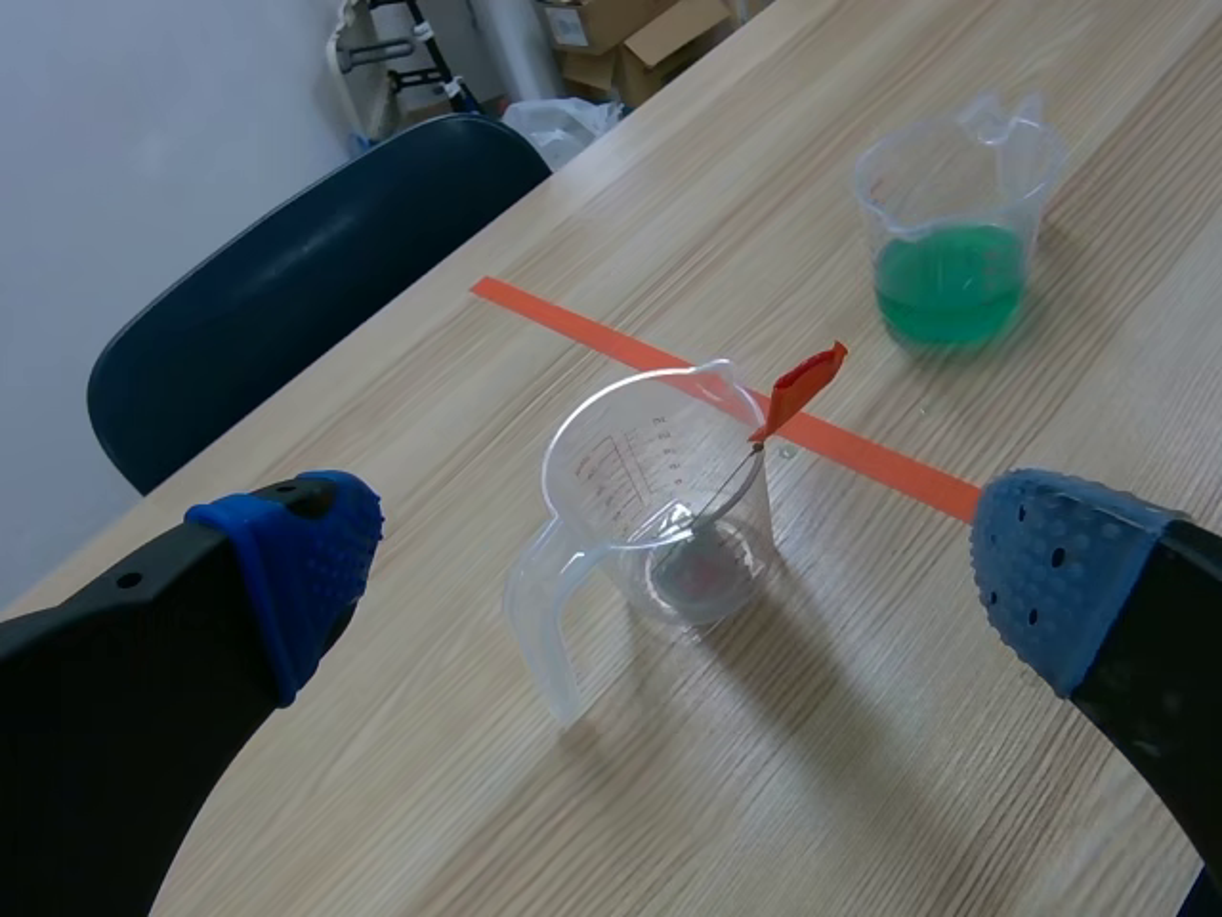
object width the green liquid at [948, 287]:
2.8 inches
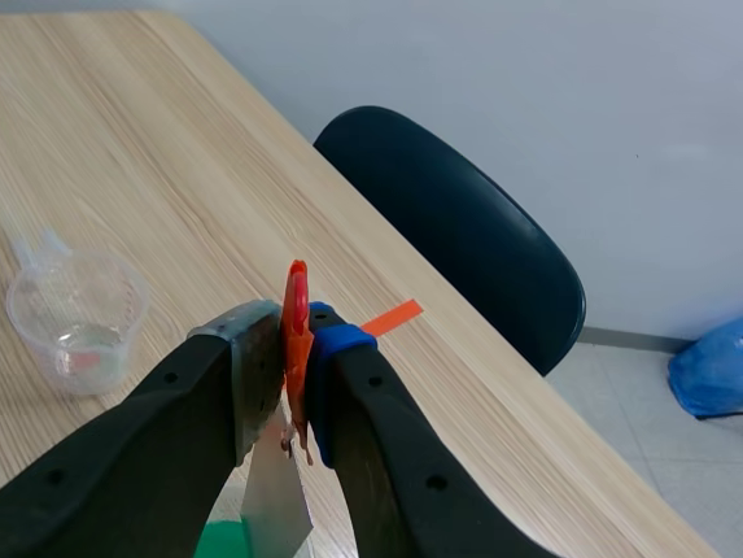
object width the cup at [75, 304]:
3.6 inches
